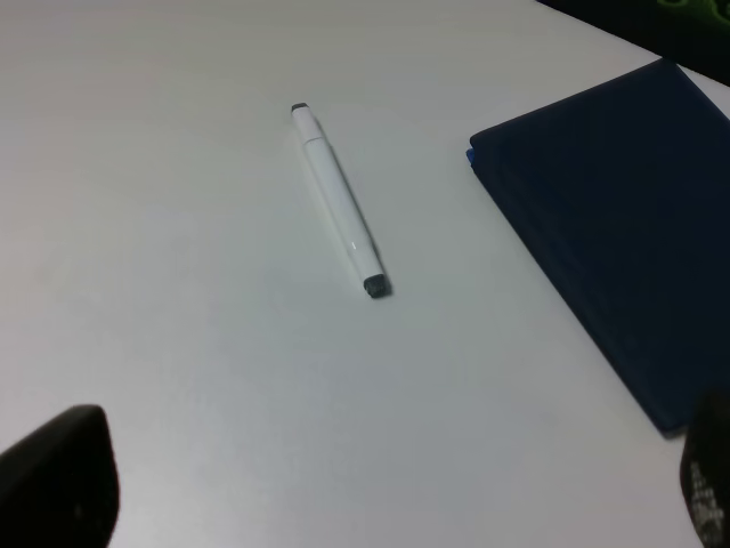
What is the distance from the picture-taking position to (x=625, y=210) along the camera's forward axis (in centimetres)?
41.9

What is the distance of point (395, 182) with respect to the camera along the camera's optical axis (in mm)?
454

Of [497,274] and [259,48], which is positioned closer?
[497,274]

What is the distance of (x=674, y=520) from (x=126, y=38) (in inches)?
19.28

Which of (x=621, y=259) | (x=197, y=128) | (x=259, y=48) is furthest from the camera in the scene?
(x=259, y=48)

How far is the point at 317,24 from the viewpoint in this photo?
1.768 feet

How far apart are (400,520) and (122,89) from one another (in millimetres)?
360

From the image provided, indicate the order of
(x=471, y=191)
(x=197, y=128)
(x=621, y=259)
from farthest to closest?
(x=197, y=128)
(x=471, y=191)
(x=621, y=259)

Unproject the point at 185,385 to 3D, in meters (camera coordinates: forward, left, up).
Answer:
(0.383, 0.098, -0.063)

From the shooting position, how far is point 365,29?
0.534 m

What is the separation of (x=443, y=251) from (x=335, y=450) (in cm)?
13.7

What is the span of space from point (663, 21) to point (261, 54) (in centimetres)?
29.0

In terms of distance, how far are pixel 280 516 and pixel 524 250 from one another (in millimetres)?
207

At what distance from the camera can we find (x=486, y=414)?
0.367m

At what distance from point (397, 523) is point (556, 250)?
7.07 inches

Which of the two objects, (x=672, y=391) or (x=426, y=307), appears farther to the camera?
(x=426, y=307)

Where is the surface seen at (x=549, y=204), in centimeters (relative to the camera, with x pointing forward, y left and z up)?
(42.5, -11.3, 4.0)

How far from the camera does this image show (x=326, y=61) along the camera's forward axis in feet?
1.697

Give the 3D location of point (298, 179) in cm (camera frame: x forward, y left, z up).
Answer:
(45.7, 4.3, 6.0)

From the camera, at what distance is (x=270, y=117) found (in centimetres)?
48.9

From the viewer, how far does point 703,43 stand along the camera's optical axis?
48.4 centimetres

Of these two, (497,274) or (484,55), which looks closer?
(497,274)

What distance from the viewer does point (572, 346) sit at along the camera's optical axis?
38.6 centimetres
